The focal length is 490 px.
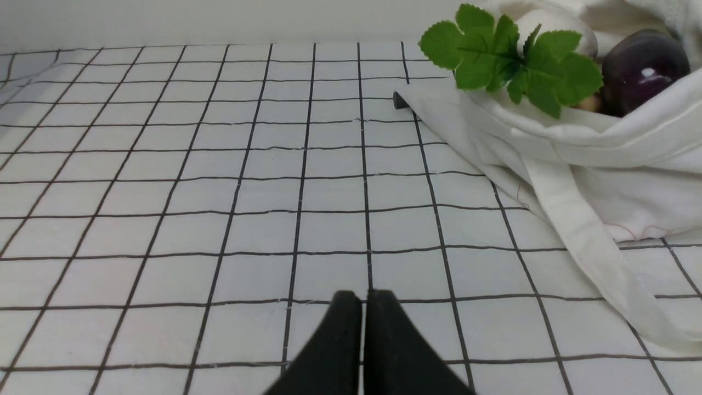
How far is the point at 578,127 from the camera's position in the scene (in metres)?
0.262

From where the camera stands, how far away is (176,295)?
288 mm

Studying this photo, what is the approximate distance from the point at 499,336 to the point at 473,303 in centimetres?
2.4

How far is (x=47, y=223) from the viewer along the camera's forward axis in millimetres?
333

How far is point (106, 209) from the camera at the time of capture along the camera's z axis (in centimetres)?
34.3

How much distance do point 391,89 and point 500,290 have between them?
24.4 centimetres

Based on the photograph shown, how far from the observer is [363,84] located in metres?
0.477

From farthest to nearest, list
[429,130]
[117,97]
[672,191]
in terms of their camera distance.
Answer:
[117,97] → [429,130] → [672,191]

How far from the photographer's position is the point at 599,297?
0.938 ft

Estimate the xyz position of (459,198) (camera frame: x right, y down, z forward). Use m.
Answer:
(0.075, -0.003, 0.351)

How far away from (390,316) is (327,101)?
0.375 meters

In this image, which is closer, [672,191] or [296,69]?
[672,191]

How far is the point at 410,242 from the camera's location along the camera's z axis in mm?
320

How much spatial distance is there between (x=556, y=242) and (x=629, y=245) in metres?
0.046

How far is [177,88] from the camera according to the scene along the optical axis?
471 millimetres

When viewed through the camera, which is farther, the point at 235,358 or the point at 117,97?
the point at 117,97

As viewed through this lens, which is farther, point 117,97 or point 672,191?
point 117,97

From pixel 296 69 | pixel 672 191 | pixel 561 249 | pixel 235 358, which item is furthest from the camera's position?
pixel 296 69

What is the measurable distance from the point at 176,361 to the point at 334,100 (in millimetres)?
276

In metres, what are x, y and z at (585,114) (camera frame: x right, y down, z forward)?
(0.128, -0.049, 0.275)

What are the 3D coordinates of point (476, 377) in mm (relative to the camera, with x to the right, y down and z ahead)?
(62, 88, 250)

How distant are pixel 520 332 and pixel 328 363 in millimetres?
214

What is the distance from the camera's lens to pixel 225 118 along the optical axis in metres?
0.431
